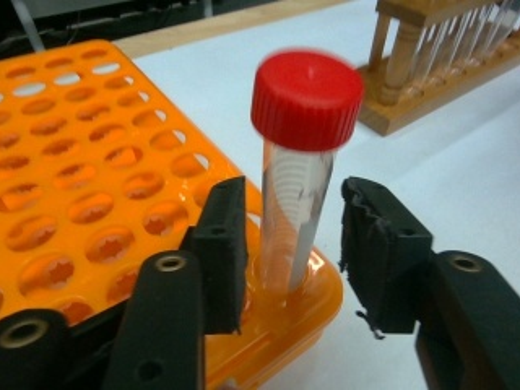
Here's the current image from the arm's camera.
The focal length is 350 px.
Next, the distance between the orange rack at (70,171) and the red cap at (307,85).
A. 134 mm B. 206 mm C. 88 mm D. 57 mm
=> A.
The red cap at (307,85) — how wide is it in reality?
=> 19 mm
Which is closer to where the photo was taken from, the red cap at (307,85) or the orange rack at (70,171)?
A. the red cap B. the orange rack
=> A.
